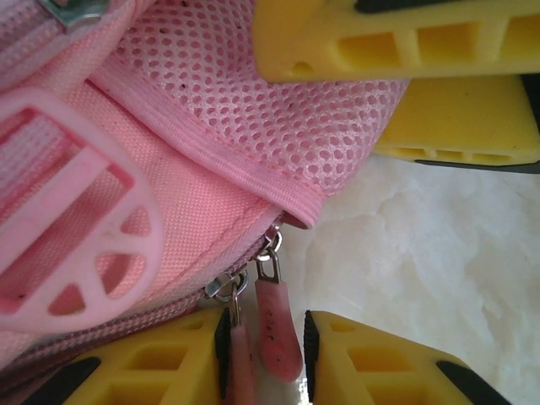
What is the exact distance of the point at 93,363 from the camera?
0.06 meters

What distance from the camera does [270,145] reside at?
3.08 inches

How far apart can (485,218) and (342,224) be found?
85 mm

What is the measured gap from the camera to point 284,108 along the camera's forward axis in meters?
0.08

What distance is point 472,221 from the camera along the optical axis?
156 mm

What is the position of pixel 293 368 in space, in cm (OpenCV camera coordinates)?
(0.8, 4.6, 9.3)

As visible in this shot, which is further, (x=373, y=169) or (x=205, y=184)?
(x=373, y=169)

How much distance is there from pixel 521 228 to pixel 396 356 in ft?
0.48

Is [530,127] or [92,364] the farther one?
[530,127]

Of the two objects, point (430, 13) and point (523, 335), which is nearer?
point (430, 13)

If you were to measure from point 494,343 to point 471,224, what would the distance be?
5.2 cm

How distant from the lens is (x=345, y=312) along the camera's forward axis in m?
0.12

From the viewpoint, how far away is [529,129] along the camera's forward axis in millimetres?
86

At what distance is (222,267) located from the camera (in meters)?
0.08

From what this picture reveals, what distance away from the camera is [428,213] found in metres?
0.14

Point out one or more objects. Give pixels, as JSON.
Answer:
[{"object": "mesh pocket", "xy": [278, 109]}]

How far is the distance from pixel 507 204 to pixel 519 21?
0.16 m

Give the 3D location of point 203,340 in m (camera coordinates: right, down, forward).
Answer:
(-0.013, 0.029, 0.072)
